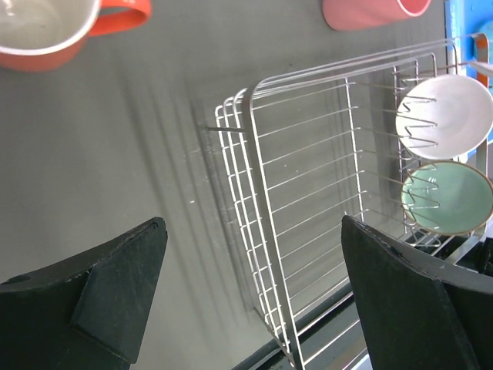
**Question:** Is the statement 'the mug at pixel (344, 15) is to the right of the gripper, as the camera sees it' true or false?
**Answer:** True.

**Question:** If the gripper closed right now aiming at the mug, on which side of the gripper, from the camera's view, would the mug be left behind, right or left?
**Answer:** Right.

